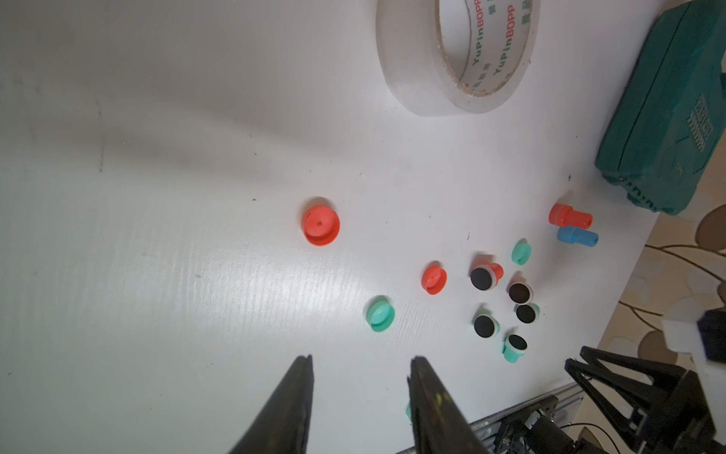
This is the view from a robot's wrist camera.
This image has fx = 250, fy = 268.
Give the depth of the small red plastic cap near (321, 221) relative to the camera. Report lengths in inches. approx. 7.0 in
Give the depth of the tape roll relative to the camera. Report lengths in inches. approx. 5.8 in
Give the depth of the green case relative to the camera. Report lengths in inches. approx. 11.7 in
What's the grasp width for the small red plastic cap near (321, 221) (inches)? approx. 1.0 in
How far is the small red plastic cap near (321, 221) to the tape roll near (437, 89) (inches)? approx. 4.2 in
